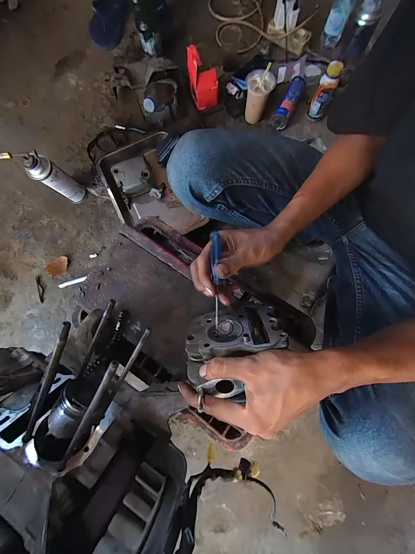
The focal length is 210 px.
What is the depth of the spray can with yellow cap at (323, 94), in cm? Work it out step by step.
Opposite edges: (338, 60), (313, 121)
True size ≈ 20.1 cm
Size in pixels = √((338 − 313)² + (121 − 60)²) = 66 px
Distance from the camera = focal length × true size / size in pixels = 210 × 20.1 / 66 = 64.0 cm
